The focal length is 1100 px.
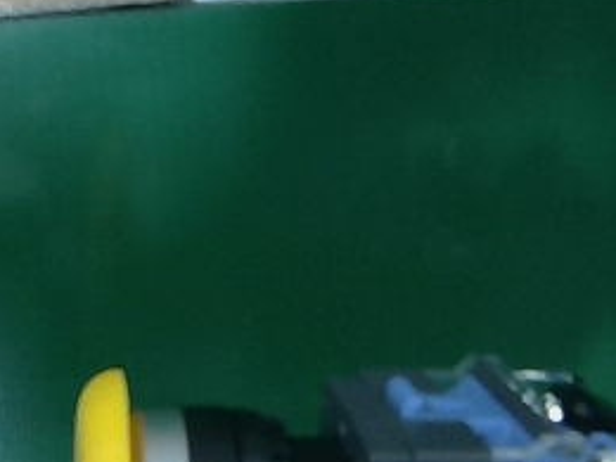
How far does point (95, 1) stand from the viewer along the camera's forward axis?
14.8 centimetres

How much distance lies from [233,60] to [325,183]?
0.078 ft

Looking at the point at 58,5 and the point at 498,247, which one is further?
the point at 498,247

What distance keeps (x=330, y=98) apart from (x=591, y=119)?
0.132ft

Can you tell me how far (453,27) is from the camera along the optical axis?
0.157m

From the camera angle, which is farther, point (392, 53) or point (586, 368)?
point (586, 368)

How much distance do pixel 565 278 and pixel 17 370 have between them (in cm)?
8.6

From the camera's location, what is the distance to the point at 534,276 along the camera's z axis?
0.576 feet

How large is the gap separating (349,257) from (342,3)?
0.040m

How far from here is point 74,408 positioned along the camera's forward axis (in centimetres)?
17.2

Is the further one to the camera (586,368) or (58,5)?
(586,368)

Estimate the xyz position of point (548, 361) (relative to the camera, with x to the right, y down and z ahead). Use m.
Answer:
(0.039, 0.021, 0.182)

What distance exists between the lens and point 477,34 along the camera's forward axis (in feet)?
0.518

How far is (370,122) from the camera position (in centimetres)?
16.1

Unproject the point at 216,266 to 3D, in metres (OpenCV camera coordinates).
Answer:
(-0.014, 0.005, 0.166)

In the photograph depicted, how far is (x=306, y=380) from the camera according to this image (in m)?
0.176

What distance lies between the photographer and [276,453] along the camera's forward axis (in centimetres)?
14.4

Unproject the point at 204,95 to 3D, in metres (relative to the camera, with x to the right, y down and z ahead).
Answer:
(-0.015, -0.019, 0.155)

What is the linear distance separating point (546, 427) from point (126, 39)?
76 millimetres

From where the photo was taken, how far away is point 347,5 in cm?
15.3

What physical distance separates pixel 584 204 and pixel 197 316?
0.062 meters
